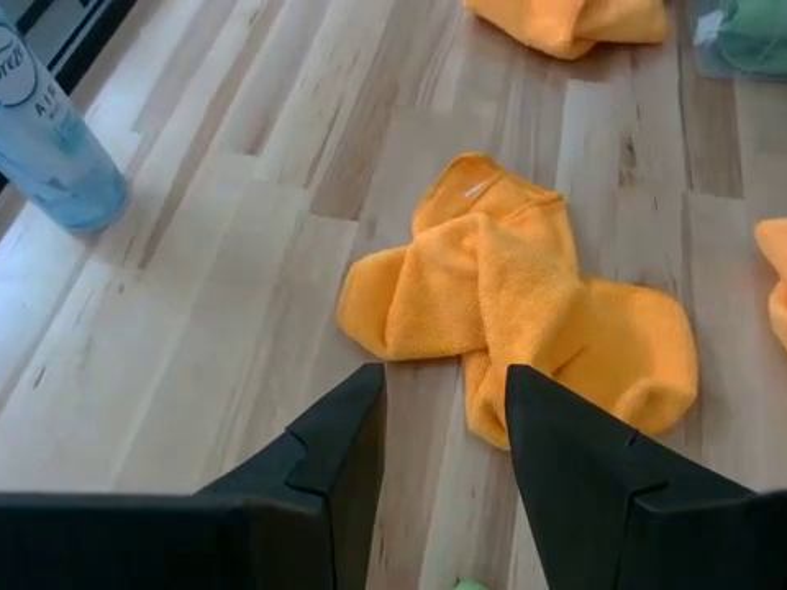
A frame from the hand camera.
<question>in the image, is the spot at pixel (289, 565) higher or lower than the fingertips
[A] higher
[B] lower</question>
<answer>[B] lower</answer>
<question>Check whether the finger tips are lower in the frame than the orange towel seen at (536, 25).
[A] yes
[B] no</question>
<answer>[A] yes</answer>
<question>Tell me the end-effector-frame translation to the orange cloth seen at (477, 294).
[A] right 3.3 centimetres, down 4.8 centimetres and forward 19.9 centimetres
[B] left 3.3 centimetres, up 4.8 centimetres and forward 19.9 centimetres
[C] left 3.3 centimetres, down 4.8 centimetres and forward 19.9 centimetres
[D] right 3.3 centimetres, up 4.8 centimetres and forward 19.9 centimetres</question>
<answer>[A] right 3.3 centimetres, down 4.8 centimetres and forward 19.9 centimetres</answer>
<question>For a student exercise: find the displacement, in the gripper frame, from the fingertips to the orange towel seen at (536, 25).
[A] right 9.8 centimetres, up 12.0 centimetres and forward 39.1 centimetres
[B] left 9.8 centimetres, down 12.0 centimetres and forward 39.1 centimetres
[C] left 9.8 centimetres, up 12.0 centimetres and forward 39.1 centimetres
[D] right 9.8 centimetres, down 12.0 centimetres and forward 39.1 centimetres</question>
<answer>[A] right 9.8 centimetres, up 12.0 centimetres and forward 39.1 centimetres</answer>
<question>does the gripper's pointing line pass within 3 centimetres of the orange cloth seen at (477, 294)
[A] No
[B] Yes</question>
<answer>[A] No</answer>
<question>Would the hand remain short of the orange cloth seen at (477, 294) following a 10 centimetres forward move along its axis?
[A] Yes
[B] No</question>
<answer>[A] Yes</answer>
